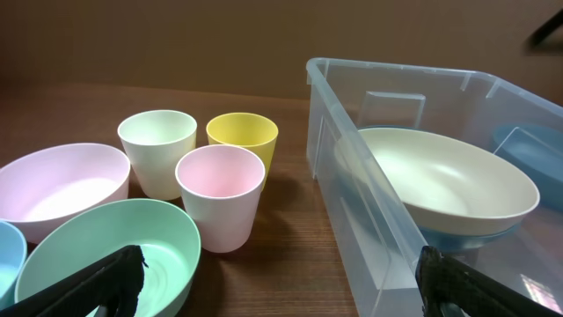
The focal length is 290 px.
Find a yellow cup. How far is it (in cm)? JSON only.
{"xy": [241, 129], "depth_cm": 34.0}
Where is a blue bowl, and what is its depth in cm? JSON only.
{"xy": [534, 155], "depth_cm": 33.3}
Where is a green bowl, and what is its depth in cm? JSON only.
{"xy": [145, 223], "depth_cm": 26.2}
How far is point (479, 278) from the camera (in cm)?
6.9
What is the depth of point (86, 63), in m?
0.547
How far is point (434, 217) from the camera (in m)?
0.236
